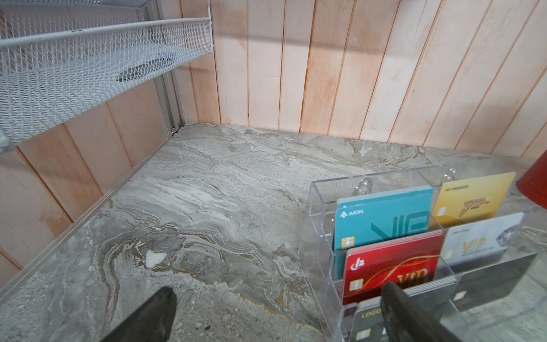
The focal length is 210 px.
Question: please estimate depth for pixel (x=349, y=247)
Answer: 0.153 m

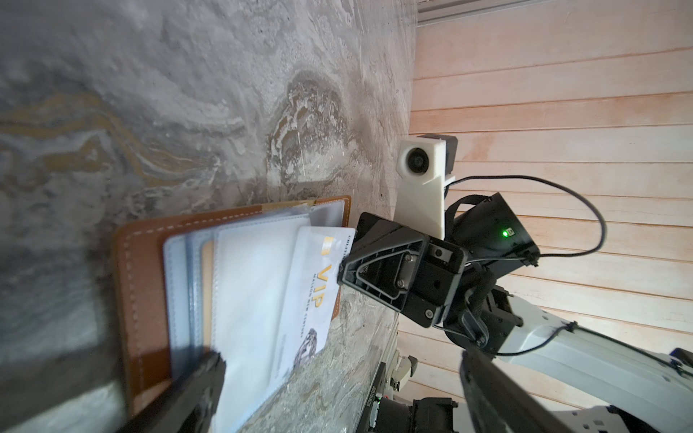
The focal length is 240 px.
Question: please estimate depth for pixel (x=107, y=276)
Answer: 0.071 m

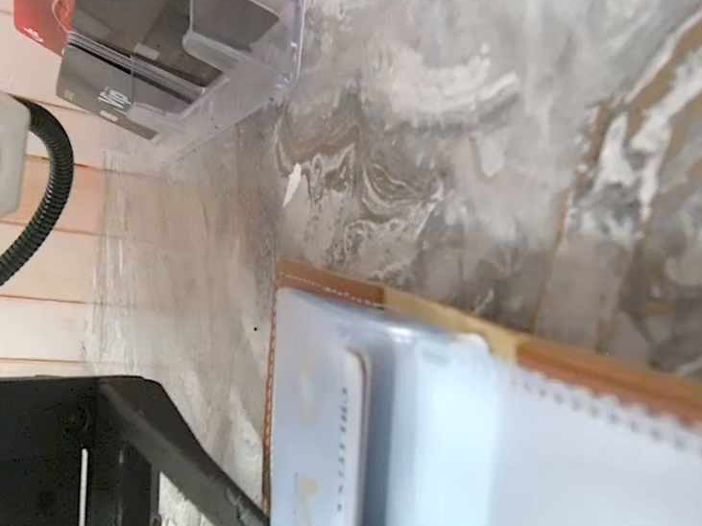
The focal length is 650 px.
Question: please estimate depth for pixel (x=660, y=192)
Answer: 0.077 m

